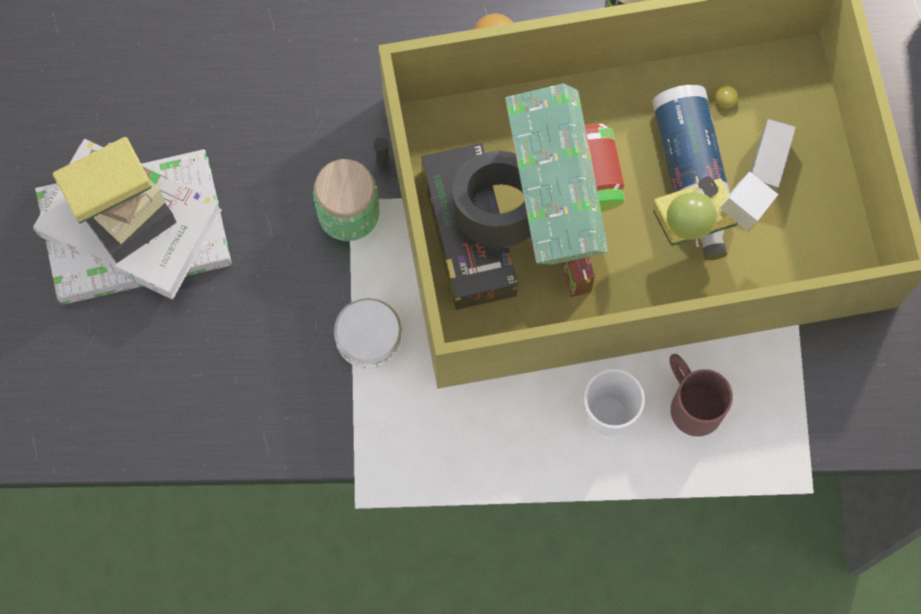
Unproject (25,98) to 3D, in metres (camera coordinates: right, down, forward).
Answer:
(-0.574, -0.275, 2.438)

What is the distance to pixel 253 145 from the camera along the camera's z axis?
242.1 cm

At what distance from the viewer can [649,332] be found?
7.384 ft

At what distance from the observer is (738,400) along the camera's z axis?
2.329 metres

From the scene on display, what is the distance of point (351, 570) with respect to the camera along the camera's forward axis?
10.382 ft

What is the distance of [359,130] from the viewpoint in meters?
2.427

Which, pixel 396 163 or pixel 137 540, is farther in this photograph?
pixel 137 540

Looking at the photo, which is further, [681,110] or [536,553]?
[536,553]

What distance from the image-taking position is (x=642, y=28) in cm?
234.2

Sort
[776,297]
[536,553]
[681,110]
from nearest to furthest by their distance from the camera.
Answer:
[776,297] < [681,110] < [536,553]

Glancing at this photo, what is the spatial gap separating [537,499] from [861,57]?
680mm

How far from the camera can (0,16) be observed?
247.0 cm

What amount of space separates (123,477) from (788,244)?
895 mm

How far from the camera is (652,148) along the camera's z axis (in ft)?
7.934

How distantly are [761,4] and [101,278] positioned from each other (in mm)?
904

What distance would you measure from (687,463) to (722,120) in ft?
1.515

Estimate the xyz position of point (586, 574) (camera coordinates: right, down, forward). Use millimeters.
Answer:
(216, 457, 3164)
